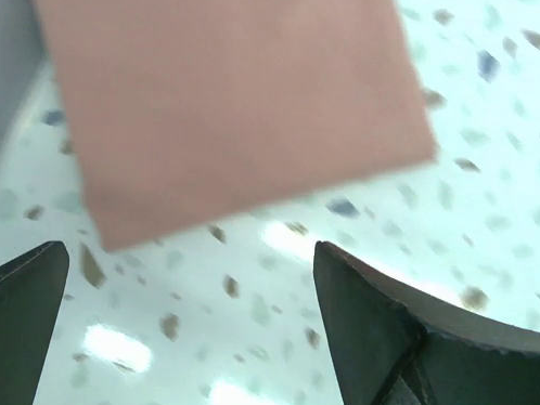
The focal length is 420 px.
Only counting the approach direction, the pink cloth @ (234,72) is forward of the fingertip plane by 0.163 meters.
Laterally, the pink cloth lies away from the gripper tips by 0.025 meters right.
